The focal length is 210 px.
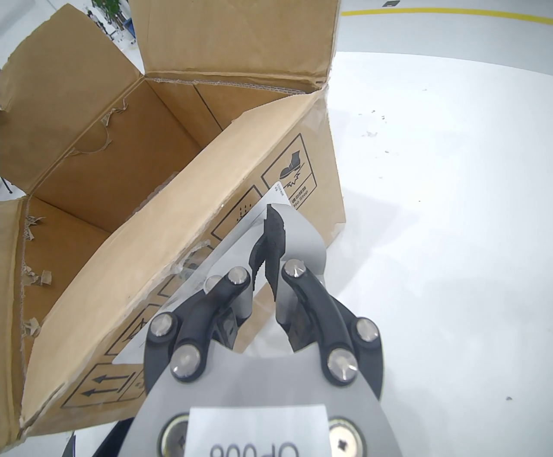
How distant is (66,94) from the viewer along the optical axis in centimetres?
23.3

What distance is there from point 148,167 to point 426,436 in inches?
17.31

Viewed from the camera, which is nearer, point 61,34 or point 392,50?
point 61,34

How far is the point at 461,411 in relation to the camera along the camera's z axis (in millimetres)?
134

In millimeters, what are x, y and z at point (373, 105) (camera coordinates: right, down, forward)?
(161, -177, 300)

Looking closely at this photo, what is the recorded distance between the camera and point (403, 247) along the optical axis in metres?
0.203

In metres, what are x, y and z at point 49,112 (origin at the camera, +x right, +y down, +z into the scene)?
(-0.258, -0.133, 0.229)

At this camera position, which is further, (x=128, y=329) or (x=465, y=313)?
(x=465, y=313)

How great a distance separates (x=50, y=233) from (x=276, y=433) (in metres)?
0.308

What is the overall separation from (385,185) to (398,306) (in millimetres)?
134

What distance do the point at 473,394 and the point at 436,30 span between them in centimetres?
204.4

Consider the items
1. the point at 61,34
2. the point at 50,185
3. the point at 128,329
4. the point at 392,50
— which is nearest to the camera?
the point at 128,329

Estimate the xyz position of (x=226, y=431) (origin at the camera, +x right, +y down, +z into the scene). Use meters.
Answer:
(-0.009, 0.049, 0.047)

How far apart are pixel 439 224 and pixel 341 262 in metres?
0.105

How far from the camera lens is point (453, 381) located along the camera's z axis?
144mm

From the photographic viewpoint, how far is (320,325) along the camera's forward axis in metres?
0.068

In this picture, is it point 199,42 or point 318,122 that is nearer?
point 318,122

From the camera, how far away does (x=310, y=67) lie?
116 millimetres

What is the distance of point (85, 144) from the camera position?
10.43 inches

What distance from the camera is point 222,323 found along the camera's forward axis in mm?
76

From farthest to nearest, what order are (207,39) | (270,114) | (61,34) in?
(61,34) > (207,39) > (270,114)

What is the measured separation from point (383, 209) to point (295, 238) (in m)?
0.183

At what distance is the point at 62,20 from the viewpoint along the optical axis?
0.674ft
